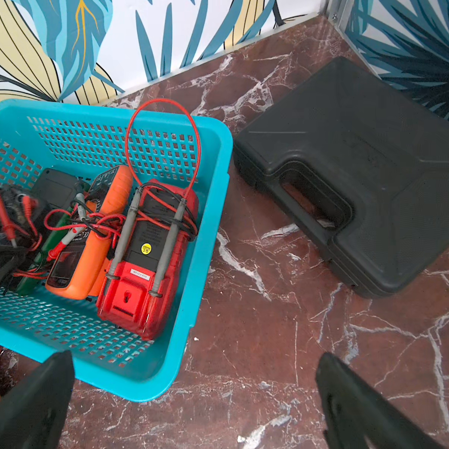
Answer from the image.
- Suppose you drive the end effector forward by 400 mm. Would you still come up short of the black case at (399,176)?
- no
- How big is the sideways gap from the hand to the orange multimeter at (75,279), and which way?
- 129 mm left
- How far is it from the fingertips to the basket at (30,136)?
- 421 mm
- In gripper-forward terms, how far away is the orange multimeter at (75,279) from the tips?
- 160 mm
- Which way is the black case at (399,176), left or right of the gripper jaws?
- right
